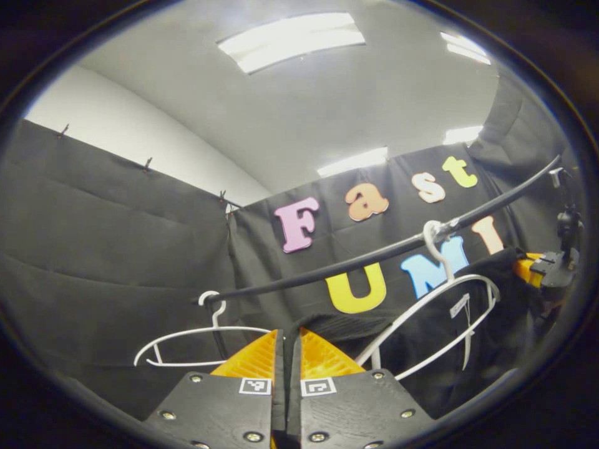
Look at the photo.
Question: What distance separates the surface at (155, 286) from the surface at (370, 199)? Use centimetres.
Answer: Best guess: 126.6 centimetres.

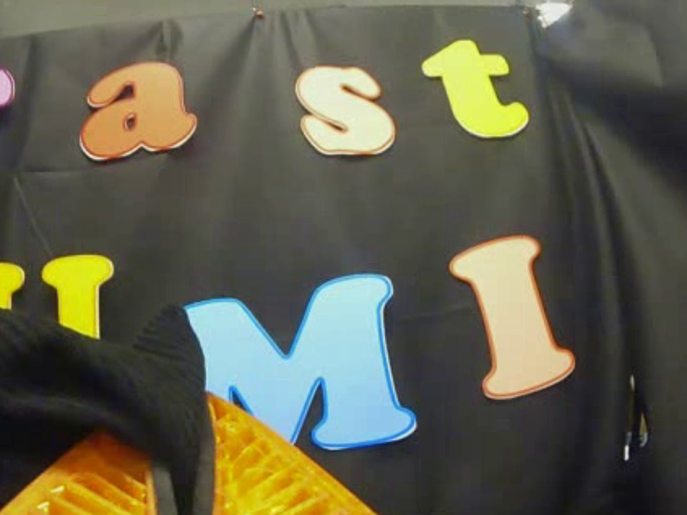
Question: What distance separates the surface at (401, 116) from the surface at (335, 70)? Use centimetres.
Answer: Best guess: 17.9 centimetres.

